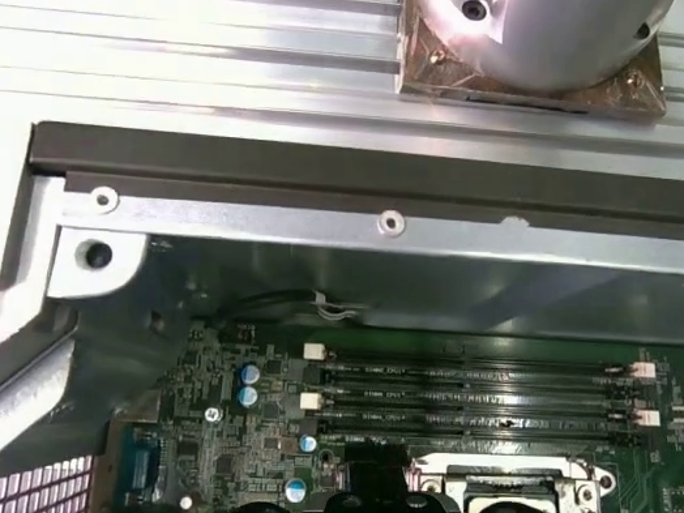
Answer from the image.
The point at 441,180 sits 0.096 m from the camera.
In camera coordinates, the point at 601,182 has a depth of 0.099 m.
The real-world distance between the point at 619,504 and the point at 313,108 is approximately 0.247 m.
Along the camera's viewing axis, the point at 313,108 is 0.286 m out.
Of the point at 46,445 and the point at 619,504, nearest the camera position is the point at 46,445.
